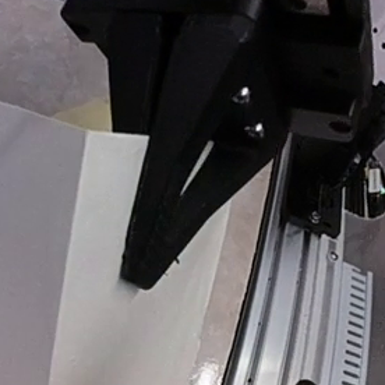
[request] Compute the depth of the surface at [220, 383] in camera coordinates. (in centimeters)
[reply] 37.8 cm.
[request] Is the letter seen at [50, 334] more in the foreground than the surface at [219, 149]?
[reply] Yes
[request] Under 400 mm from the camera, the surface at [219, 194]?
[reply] Yes
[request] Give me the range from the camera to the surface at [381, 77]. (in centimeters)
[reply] The camera is 44.1 cm from the surface at [381, 77].
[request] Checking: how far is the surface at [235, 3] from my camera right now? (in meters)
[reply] Looks like 0.132 m.
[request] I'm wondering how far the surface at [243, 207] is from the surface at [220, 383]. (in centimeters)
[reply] That's roughly 19.1 cm.
